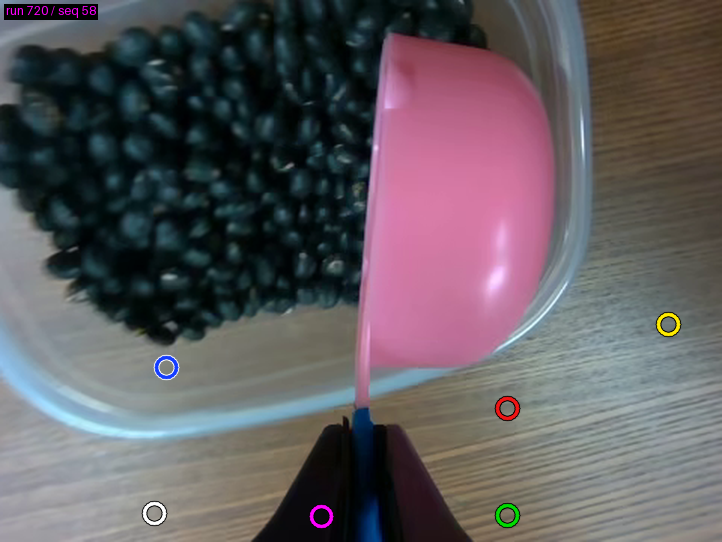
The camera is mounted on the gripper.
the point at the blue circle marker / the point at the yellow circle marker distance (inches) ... 9
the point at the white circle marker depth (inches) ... 10
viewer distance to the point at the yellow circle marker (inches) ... 9
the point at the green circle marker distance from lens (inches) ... 11
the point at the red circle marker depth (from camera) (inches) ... 10
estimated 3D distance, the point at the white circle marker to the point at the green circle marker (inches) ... 7
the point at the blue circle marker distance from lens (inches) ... 8
